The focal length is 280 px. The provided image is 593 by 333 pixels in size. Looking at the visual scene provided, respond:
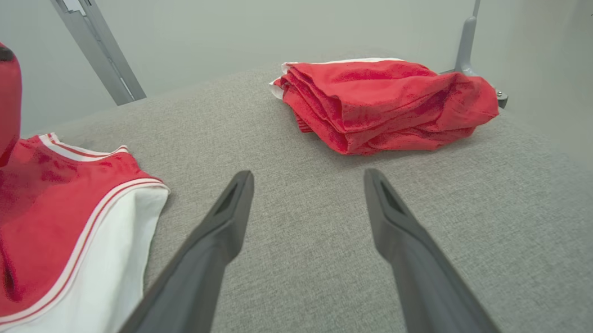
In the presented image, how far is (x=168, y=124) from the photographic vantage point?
12.47 inches

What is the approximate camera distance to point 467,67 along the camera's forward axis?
0.907 metres

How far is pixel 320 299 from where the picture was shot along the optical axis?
0.162m

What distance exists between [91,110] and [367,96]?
74.5 cm

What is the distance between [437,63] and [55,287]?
1.039 meters

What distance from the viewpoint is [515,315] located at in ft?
0.476

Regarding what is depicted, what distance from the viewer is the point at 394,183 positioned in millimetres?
210

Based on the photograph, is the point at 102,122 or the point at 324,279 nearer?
the point at 324,279

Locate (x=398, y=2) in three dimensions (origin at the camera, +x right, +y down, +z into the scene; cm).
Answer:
(27.8, -44.8, 72.7)

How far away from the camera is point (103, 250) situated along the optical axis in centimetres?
16.9

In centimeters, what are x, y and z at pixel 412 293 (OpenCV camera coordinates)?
(2.8, 3.1, 6.7)

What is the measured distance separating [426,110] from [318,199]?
0.356 feet

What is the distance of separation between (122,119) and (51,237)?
19.6 cm

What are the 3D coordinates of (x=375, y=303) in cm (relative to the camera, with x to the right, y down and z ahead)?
(4.4, 7.7, 15.7)

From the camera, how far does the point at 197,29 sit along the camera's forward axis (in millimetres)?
638

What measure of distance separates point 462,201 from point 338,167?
0.303ft

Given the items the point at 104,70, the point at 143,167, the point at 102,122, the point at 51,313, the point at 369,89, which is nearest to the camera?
the point at 51,313

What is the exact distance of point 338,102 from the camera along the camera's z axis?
0.199 meters

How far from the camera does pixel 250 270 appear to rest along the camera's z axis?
176mm

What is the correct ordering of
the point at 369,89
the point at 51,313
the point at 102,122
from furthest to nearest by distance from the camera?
1. the point at 102,122
2. the point at 369,89
3. the point at 51,313

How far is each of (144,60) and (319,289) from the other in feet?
2.289

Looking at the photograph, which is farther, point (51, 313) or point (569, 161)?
point (569, 161)

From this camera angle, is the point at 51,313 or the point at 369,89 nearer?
the point at 51,313
